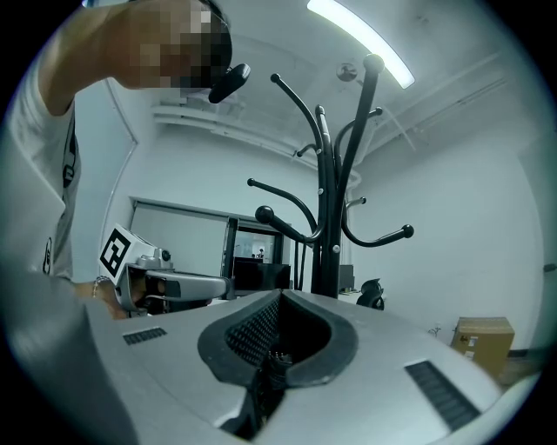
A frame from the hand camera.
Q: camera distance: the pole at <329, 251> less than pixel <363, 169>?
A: Yes.
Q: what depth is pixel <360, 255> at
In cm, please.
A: Maybe 219.1 cm.
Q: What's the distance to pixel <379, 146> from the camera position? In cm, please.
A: I'd estimate 197.6 cm.
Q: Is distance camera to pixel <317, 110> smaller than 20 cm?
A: No.
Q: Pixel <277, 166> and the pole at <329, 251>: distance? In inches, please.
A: 80.9 in
